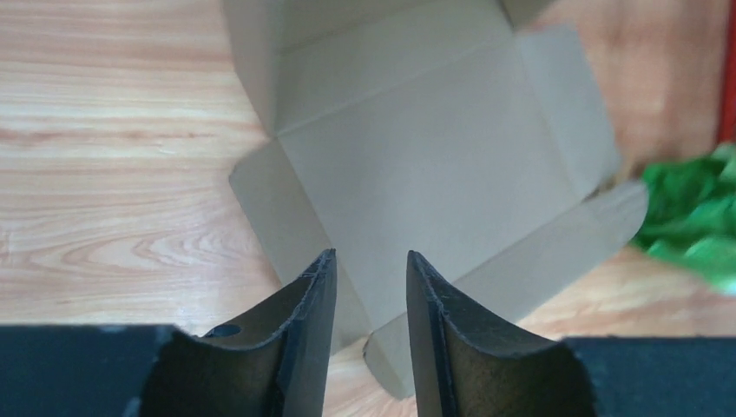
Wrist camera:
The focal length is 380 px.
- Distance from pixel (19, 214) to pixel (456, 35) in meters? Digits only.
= 0.366
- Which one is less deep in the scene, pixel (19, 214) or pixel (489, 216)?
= pixel (19, 214)
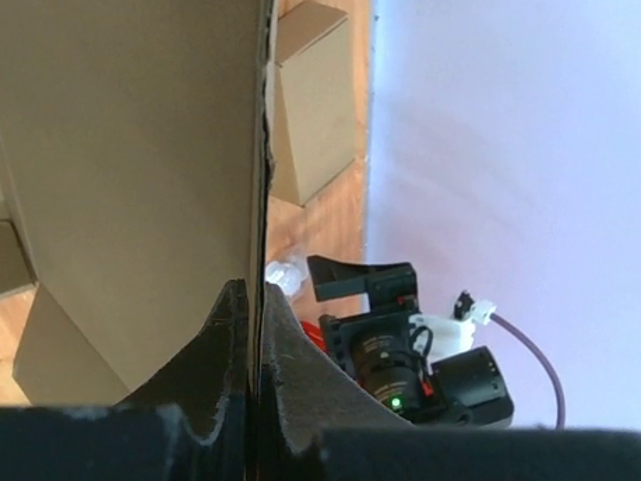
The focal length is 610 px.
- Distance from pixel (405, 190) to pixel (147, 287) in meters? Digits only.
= 0.664
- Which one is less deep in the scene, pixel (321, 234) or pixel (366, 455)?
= pixel (366, 455)
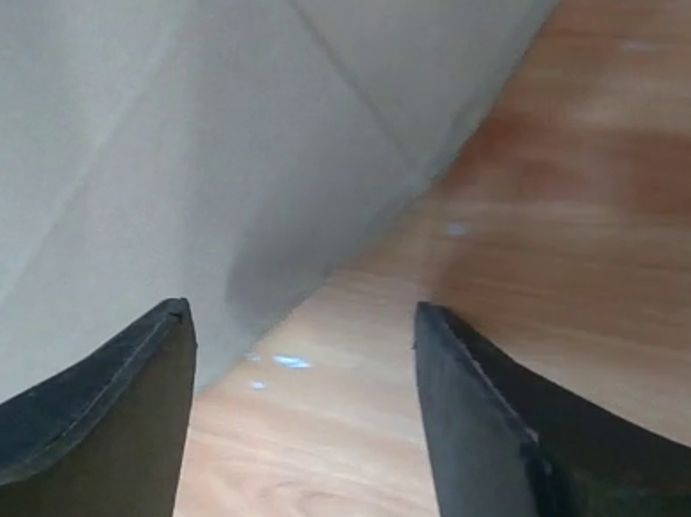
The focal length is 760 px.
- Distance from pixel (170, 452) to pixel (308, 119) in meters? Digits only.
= 0.068
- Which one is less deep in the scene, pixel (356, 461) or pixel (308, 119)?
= pixel (308, 119)
